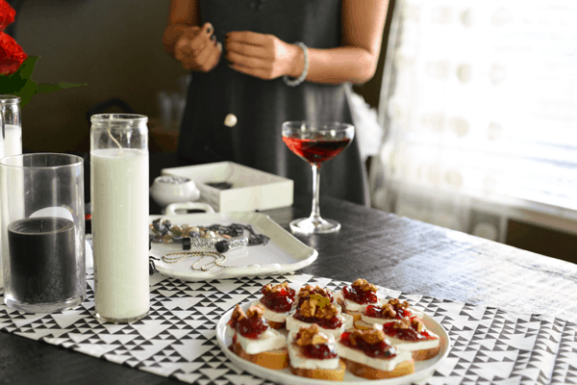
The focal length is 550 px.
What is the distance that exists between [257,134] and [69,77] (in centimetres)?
127

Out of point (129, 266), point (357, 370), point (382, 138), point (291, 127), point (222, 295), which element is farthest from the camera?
point (382, 138)

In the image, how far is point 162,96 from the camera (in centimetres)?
304

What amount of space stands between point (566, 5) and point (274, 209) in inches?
65.5

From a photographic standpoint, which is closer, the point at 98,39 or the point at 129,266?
the point at 129,266

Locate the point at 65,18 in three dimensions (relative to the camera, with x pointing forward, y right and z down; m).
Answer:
(2.56, -1.04, -0.81)

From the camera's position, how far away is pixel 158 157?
1803 mm

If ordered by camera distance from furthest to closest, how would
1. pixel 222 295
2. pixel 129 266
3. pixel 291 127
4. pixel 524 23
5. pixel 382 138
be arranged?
pixel 382 138 → pixel 524 23 → pixel 291 127 → pixel 222 295 → pixel 129 266

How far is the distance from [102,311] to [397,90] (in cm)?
241

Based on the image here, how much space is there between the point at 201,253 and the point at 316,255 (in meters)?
0.19

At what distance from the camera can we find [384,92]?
2.95 meters

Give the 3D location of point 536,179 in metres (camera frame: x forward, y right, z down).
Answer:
(2.41, 1.08, -0.06)

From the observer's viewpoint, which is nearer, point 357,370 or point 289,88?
point 357,370

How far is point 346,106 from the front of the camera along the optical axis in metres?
2.00

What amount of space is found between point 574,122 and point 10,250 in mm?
2199

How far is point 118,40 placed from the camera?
2807 millimetres

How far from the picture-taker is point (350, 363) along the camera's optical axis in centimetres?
57

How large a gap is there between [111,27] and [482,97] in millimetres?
1827

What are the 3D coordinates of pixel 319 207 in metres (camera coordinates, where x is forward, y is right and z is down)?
(1.33, 0.08, 0.04)

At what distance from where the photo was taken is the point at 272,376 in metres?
0.55

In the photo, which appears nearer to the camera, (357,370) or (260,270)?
(357,370)

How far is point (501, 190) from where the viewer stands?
8.27ft

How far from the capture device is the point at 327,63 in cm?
175
